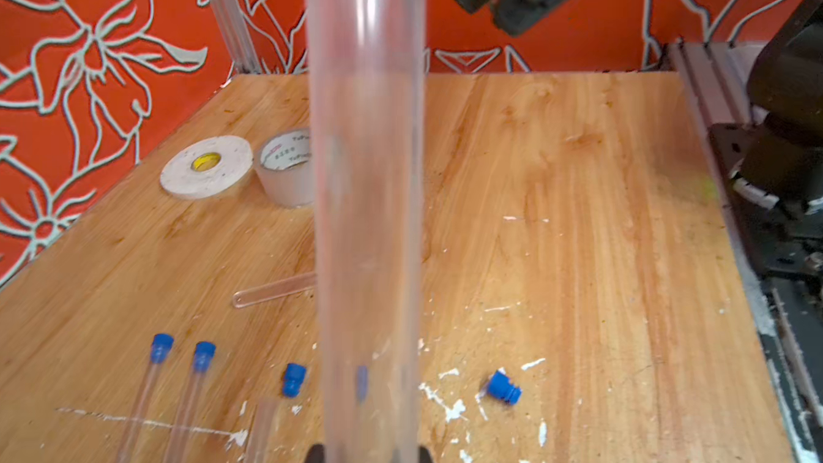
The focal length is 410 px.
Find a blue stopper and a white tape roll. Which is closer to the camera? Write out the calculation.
Blue stopper: at (501, 387), depth ≈ 28.5 cm
White tape roll: at (211, 165), depth ≈ 56.3 cm
Depths: 28.5 < 56.3
Closer to the camera: blue stopper
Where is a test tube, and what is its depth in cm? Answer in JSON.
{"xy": [162, 343], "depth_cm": 36.2}
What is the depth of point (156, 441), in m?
0.310
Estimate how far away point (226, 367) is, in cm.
34.4
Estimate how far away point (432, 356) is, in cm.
32.0
